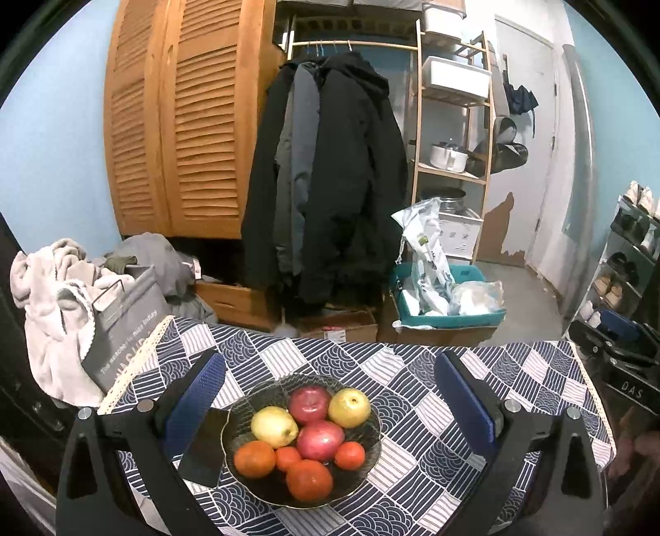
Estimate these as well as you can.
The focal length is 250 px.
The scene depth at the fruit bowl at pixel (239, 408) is 40 centimeters.
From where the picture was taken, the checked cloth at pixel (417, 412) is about 37 centimeters away.
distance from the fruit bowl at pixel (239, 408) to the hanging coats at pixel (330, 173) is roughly 57 centimeters
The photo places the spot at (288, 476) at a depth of 26 centimeters.
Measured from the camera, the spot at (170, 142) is 65 centimeters away.
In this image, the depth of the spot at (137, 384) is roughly 38 centimeters.
